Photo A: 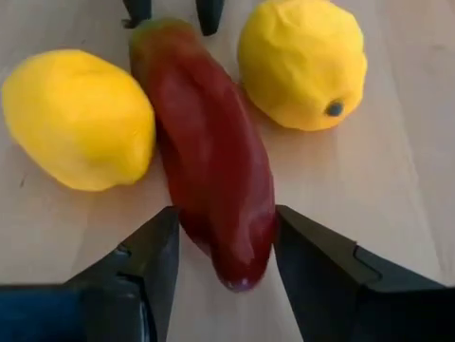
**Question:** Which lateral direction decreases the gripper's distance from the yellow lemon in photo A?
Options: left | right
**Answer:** left

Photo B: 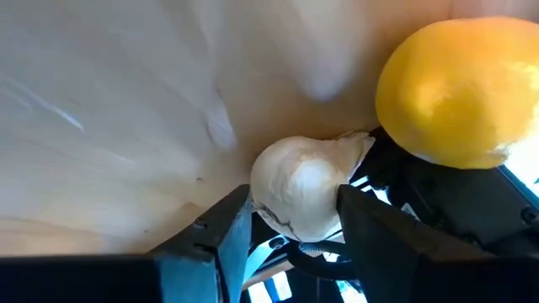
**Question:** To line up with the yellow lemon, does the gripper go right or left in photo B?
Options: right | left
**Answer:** right

